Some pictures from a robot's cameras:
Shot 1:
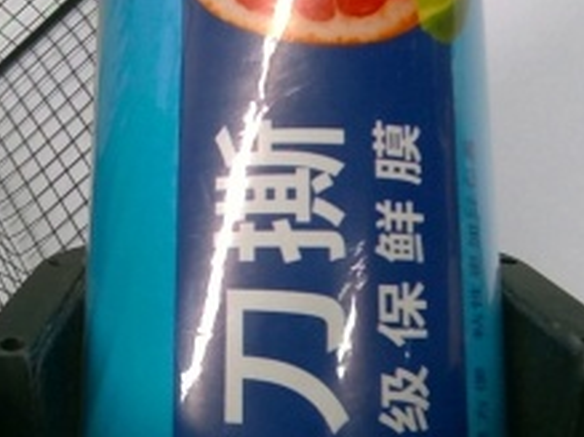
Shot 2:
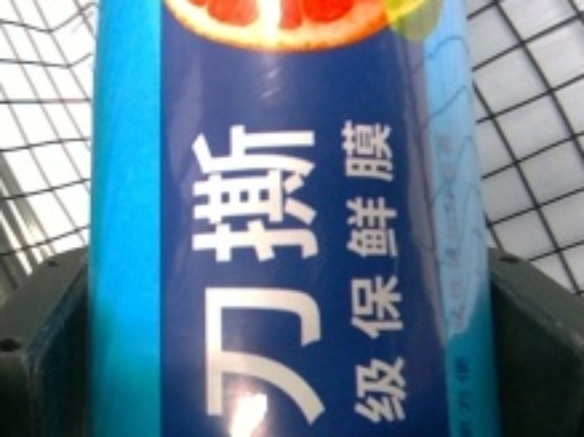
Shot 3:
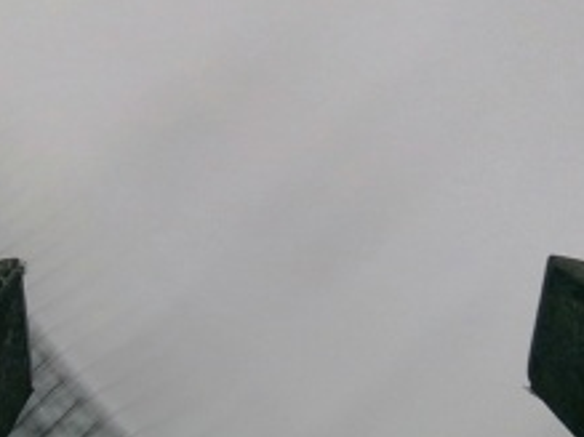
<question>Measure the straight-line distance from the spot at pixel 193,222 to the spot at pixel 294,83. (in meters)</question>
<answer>0.083</answer>
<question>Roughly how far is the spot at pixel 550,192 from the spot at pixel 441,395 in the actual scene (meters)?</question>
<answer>0.093</answer>
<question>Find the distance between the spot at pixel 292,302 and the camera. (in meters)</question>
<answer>0.245</answer>
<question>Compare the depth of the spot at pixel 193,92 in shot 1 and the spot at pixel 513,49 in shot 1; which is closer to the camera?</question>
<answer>spot at pixel 193,92 in shot 1</answer>
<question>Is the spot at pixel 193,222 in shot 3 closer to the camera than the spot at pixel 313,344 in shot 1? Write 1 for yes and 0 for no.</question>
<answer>0</answer>
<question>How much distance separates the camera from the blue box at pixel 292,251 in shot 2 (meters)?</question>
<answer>0.066</answer>
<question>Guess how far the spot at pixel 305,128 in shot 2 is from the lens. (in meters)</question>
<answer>0.068</answer>
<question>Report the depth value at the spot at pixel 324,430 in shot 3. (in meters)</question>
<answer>0.225</answer>
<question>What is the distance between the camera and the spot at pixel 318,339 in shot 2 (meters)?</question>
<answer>0.064</answer>
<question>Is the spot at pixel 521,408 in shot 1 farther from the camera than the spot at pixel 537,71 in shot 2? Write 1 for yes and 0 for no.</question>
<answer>0</answer>
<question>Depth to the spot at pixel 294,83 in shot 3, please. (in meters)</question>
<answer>0.283</answer>
